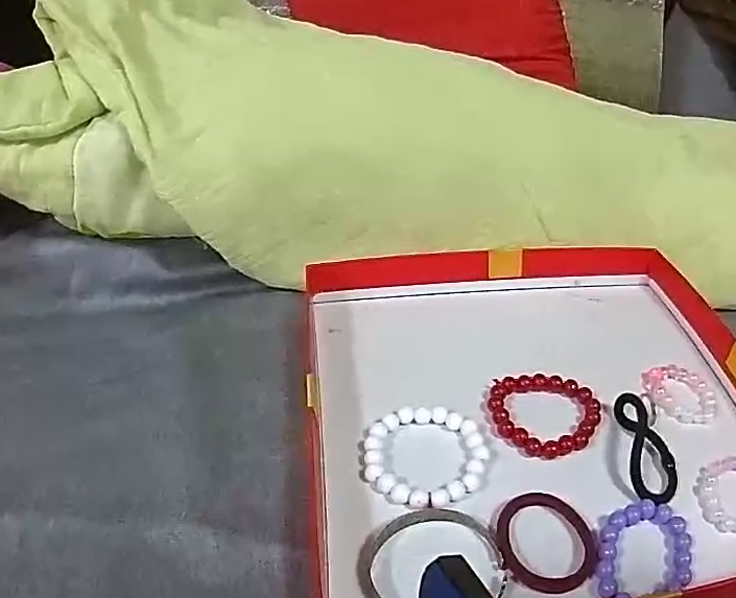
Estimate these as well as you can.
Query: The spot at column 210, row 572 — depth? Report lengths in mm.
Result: 254 millimeters
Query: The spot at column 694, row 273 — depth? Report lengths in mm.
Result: 446 millimeters
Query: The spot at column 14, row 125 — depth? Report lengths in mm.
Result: 403 millimeters
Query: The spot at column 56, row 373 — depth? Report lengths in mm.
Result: 383 millimeters
